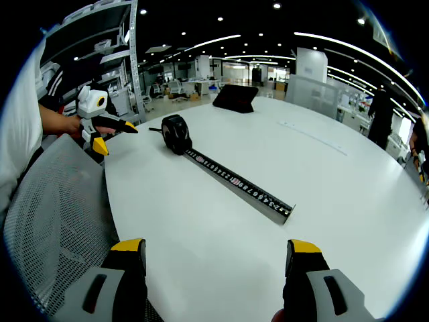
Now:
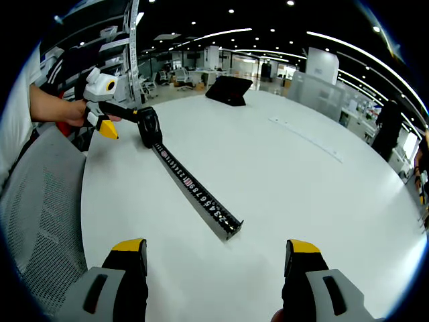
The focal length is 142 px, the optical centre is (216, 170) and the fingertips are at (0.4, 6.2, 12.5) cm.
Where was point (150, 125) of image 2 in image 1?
[182, 131]
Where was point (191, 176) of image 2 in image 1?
[237, 176]
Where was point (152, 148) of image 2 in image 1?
[183, 155]
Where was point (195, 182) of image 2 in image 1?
[243, 180]
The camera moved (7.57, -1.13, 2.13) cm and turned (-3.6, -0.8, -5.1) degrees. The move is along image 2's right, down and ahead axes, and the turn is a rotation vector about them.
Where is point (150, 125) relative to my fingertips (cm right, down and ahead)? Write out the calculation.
Match in image 1: (182, 131)
Lens distortion: too large to triangulate
Depth ≈ 27.2 cm
Right of the camera ≈ -14.3 cm
Down from the camera ≈ -9.8 cm
From the fingertips = (right, down, depth) − fingertips = (-14.3, -9.8, 27.2) − (0.4, 6.2, 12.5) = (-14.7, -16.0, 14.7) cm
Would the fingertips close on that exact spot? no
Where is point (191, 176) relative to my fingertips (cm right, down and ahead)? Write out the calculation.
Match in image 1: (237, 176)
Lens distortion: small
Corrected for the turn = (237, 176) rotated by (3.6, 0.8, 5.1) degrees = (239, 169)
Parallax in x = 239 − 191 = 48 px
Pixels from centre = 239 − 216 = 23 px
Depth = (focal length × move right − pixels from centre × move ahead) / parallax = (142 × 7.57 − 23 × 2.13) / 48 = (1074.94 − 48.99) / 48 = 1025.95 / 48 = 21.4 cm
Right of the camera = (x − centre x) × depth / focal length = (191 − 216) × 21.4 / 142 = -3.8 cm
Down from the camera = (y − centre y) × depth / focal length = (176 − 170) × 21.4 / 142 = 0.9 cm
From the fingertips = (right, down, depth) − fingertips = (-3.8, 0.9, 21.4) − (0.4, 6.2, 12.5) = (-4.2, -5.3, 8.9) cm
Would the fingertips close on that exact spot? no
